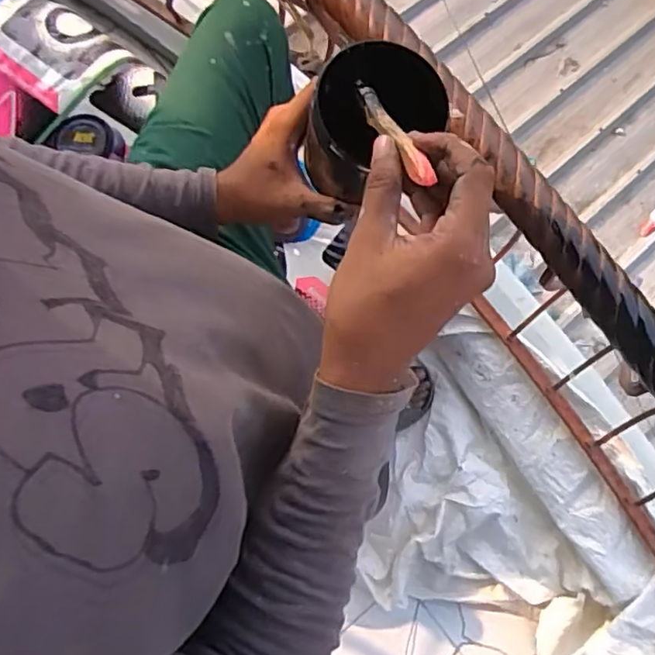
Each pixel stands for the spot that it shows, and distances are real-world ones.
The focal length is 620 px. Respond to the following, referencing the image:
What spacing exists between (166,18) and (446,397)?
3.492 feet

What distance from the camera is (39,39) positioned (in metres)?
1.34

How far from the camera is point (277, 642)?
1.178 feet

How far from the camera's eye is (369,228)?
1.073ft

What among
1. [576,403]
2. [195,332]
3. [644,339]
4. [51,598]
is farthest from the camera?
[576,403]

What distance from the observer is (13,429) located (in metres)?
0.24

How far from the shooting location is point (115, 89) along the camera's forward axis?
1283 mm

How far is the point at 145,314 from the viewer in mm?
330

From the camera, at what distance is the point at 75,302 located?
0.979 ft

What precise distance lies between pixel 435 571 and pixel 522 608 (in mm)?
201

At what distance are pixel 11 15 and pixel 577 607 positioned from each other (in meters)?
1.64

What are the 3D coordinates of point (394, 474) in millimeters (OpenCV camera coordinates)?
(157, 315, 1364)

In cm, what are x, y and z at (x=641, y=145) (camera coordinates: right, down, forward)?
(135.9, -79.0, 240.2)

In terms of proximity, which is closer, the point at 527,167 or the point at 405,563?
the point at 527,167

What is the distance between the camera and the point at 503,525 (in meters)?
1.26

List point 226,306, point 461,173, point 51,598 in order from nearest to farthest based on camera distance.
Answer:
1. point 51,598
2. point 461,173
3. point 226,306

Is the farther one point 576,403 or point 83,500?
point 576,403

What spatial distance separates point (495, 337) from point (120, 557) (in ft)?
3.61

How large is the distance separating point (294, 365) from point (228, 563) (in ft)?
0.51

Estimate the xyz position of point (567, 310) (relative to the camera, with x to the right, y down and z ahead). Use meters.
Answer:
(0.961, -0.067, 2.310)

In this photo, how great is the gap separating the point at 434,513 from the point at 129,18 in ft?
4.47

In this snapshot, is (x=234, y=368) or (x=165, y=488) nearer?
(x=165, y=488)

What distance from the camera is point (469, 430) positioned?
1322mm
